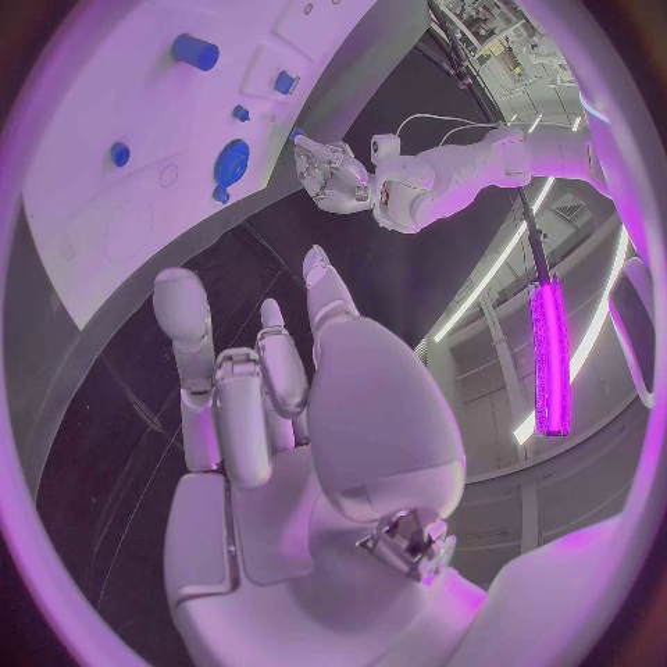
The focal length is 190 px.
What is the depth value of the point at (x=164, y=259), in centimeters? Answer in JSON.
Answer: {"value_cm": 20.5}
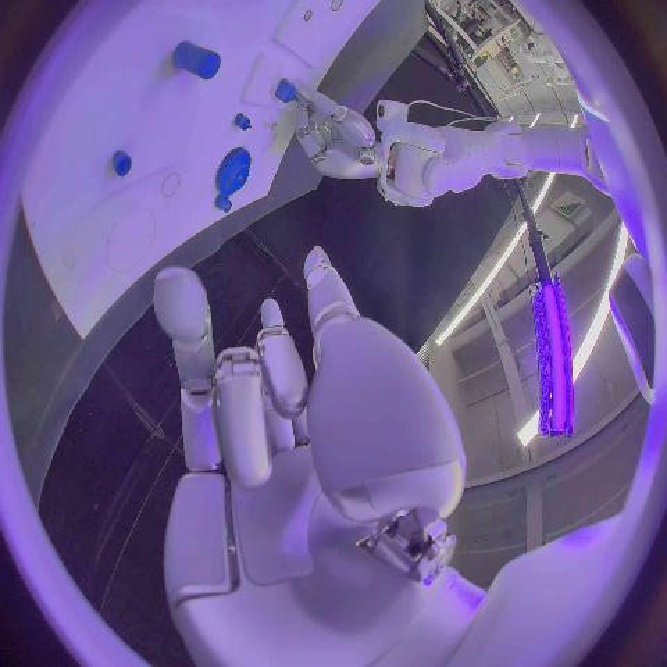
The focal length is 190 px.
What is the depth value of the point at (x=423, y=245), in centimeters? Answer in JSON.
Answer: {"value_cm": 98.9}
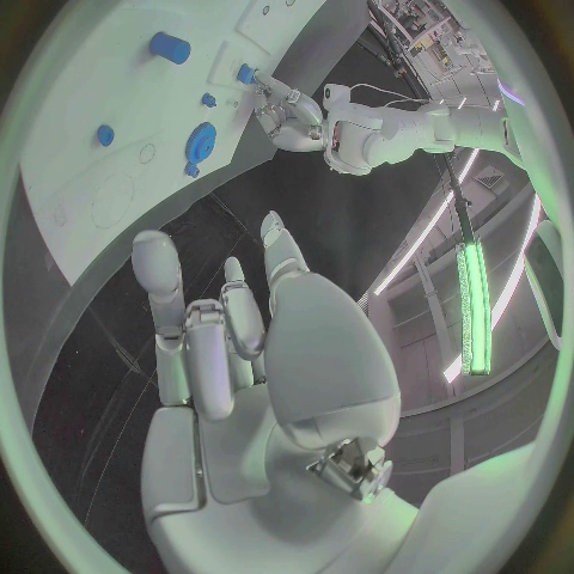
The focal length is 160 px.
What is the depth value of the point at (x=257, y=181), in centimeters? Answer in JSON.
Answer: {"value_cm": 92.2}
